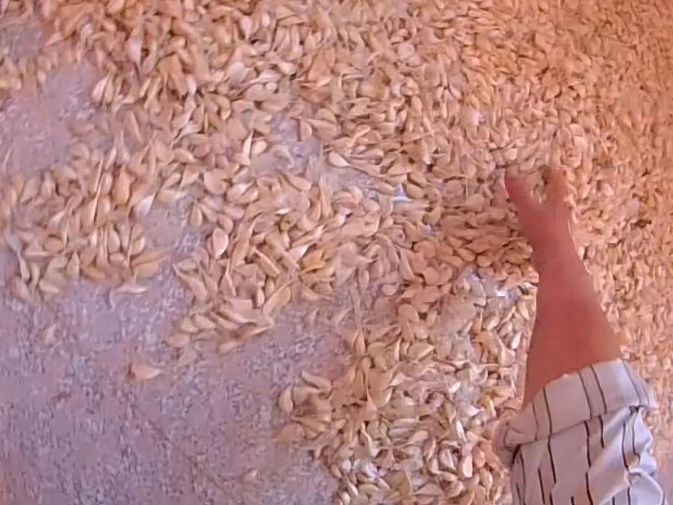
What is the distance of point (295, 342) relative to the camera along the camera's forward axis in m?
0.491

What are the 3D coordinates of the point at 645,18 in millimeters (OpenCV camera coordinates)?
(526, -378, 657)

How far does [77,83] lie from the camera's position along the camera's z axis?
415 millimetres

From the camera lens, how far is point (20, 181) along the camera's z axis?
0.394 m

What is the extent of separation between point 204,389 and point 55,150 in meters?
0.266

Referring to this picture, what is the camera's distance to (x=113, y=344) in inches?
16.93

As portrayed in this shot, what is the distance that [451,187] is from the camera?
545mm

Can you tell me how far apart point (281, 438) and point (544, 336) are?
273mm

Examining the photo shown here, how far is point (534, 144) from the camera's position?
1.848 ft

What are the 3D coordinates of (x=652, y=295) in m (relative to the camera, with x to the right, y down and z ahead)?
(0.490, 0.079, 0.670)

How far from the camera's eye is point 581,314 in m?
0.366

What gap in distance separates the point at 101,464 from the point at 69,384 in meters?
0.085

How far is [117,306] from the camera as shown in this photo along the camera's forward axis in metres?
0.429

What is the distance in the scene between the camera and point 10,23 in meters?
0.379

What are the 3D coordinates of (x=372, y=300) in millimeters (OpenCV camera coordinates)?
(38, 50, 520)
